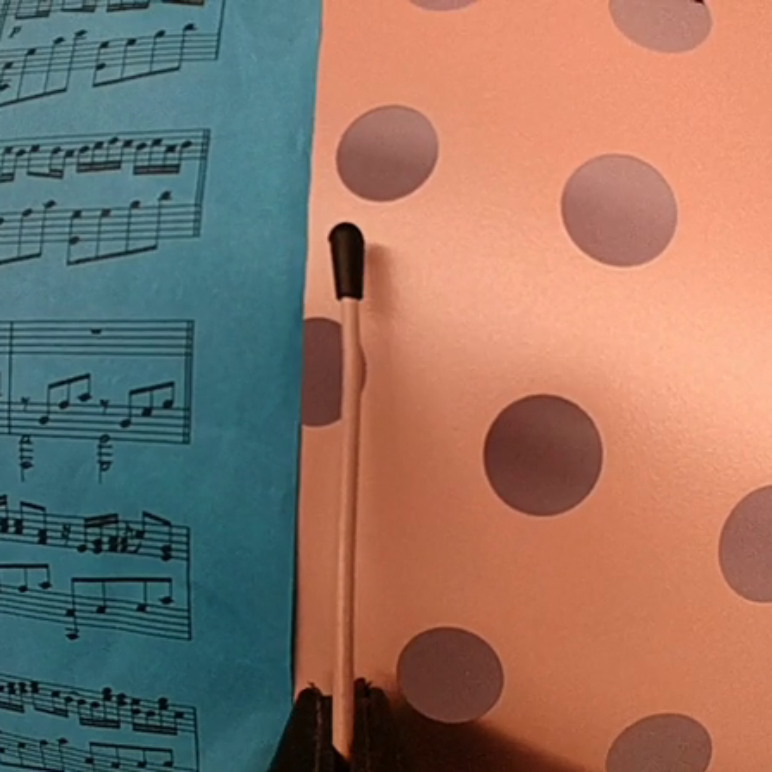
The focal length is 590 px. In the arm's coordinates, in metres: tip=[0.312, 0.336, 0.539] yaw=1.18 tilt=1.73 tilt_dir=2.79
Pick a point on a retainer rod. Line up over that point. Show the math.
Retainer rod: at (345, 500)
Going straight down, the gripper lands at: (342, 710)
Offset right in the image ≈ -0.006 m
Offset up in the image ≈ 0.010 m
Image right, in the arm's axes = (cos(yaw), sin(yaw)) = (cos(1.18), sin(1.18)) = (0.381, 0.925)
Image up, in the arm's axes = (-sin(yaw), cos(yaw)) = (-0.925, 0.381)
Move = offset right · image right + offset up · image up = -0.006 · (0.381, 0.925) + 0.010 · (-0.925, 0.381) = (-0.012, -0.002) m
Target = tip + move = (0.312, 0.336) + (-0.012, -0.002) = (0.300, 0.334) m
Distance to move = √((-0.012)² + (-0.002)²) = 0.012 m
Lined up to begin with (within 0.02 m)? 0.012 < 0.02, so yes
